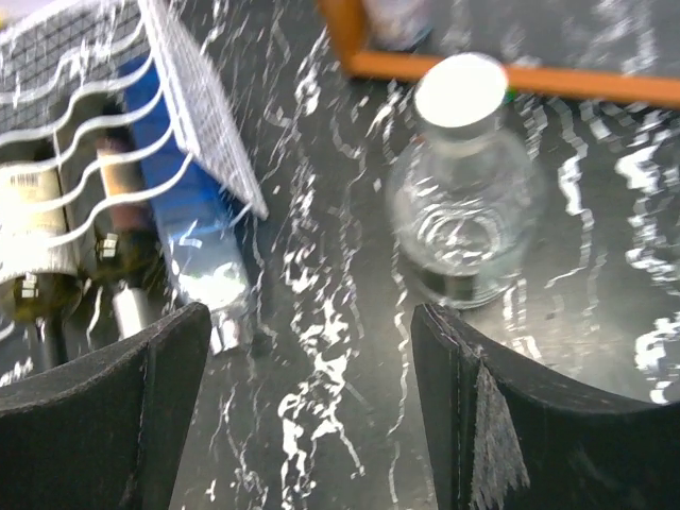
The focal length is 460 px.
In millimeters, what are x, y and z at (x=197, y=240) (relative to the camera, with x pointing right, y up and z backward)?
(-121, 12, -389)

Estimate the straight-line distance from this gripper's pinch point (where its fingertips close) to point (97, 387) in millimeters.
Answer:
77

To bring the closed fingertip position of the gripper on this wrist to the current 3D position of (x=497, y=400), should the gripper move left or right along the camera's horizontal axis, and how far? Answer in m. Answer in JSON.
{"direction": "right", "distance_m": 0.037}

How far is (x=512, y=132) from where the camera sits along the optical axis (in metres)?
0.422

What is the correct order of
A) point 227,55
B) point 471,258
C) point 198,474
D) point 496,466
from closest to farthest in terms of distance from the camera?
point 496,466 → point 471,258 → point 198,474 → point 227,55

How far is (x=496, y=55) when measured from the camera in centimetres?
45.0

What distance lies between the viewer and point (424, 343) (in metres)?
0.136

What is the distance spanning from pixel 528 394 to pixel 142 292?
1.330 feet

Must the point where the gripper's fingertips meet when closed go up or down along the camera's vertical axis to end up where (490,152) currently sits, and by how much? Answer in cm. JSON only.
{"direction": "up", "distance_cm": 6.7}

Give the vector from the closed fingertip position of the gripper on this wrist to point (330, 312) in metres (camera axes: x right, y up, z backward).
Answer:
(0.001, -0.033, -0.265)

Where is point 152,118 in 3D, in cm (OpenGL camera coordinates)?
(-17.6, 12.8, -42.8)

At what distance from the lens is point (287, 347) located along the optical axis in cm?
41.4

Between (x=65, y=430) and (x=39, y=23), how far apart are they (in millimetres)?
497

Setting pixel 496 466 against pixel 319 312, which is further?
pixel 319 312

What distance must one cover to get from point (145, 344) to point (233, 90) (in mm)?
470

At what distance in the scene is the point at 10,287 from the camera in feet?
1.391

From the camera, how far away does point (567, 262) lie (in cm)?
37.8

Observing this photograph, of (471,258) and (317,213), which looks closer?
(471,258)

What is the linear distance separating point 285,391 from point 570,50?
0.409 metres

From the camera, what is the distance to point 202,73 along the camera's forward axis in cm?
46.0

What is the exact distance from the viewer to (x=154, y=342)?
0.104 meters

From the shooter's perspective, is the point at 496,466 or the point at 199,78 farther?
the point at 199,78

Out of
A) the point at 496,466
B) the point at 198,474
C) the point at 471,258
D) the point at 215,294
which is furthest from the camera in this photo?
the point at 198,474

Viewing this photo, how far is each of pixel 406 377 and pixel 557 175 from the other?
0.713 ft

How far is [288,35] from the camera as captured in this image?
0.522 meters

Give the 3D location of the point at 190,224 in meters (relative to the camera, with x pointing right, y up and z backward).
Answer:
(-0.128, 0.026, -0.394)

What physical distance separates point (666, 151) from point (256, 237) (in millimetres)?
368
